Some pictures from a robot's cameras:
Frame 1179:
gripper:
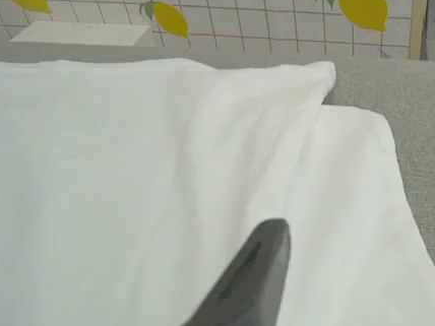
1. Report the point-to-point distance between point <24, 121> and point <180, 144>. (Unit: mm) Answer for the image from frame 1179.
96 mm.
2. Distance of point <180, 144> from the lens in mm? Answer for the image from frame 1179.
278 mm.
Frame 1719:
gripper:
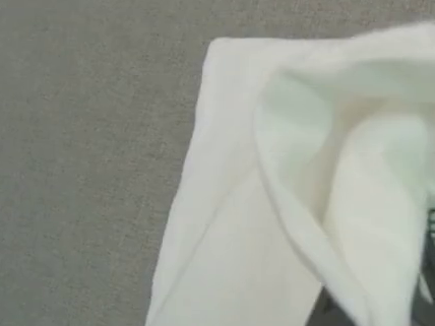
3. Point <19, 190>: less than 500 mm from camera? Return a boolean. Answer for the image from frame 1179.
True
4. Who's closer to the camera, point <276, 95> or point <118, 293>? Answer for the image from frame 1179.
Point <118, 293>.
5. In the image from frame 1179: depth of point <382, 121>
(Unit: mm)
265 mm.
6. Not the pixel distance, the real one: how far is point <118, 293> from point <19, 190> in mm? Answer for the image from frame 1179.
89 mm.
